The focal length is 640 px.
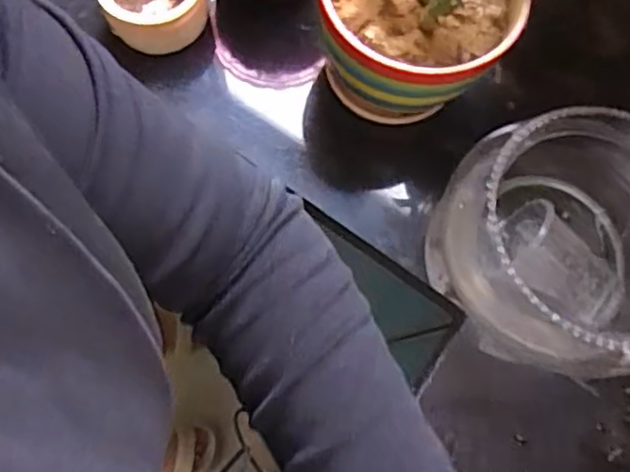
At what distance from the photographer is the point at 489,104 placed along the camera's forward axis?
547mm

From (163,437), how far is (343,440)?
0.07 m

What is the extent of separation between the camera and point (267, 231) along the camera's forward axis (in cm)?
30.9

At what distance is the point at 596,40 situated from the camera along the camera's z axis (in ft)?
1.42

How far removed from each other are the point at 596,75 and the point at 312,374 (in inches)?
12.64

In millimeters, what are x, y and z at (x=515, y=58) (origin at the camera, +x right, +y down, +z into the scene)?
(164, -148, 524)

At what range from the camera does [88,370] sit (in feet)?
0.70

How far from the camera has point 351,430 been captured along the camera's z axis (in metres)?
0.28

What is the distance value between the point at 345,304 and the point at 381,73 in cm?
17.4

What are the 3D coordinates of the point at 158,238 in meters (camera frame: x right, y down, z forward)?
(-0.064, 0.000, 0.259)

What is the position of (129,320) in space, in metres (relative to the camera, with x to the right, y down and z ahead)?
(-0.065, 0.028, 0.226)

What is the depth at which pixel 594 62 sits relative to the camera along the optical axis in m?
0.45

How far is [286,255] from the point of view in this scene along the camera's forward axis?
31.0cm

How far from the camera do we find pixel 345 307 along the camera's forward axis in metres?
0.31

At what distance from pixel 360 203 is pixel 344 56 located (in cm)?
21.1

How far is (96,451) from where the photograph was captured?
222 millimetres
